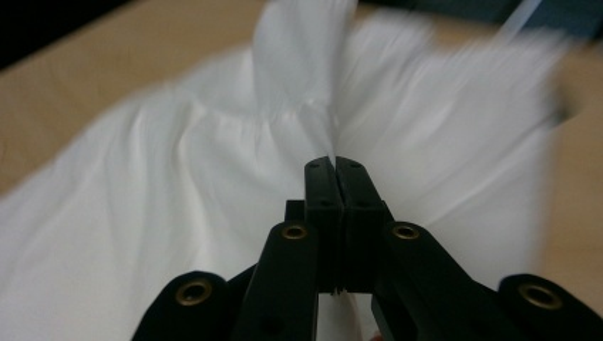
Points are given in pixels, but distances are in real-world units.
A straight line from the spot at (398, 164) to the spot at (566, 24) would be 18.3 centimeters long.
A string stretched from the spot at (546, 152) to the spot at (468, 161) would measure 4.1 centimeters.
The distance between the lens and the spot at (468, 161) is 17.4 centimeters.
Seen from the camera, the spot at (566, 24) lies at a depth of 23.1 centimeters.
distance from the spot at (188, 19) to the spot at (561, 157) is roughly 36.0 centimeters
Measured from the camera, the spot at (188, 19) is 34.5 centimeters away.
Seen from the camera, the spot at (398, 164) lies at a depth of 18.4 centimeters.
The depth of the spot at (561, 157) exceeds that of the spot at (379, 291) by 8.9 centimeters.
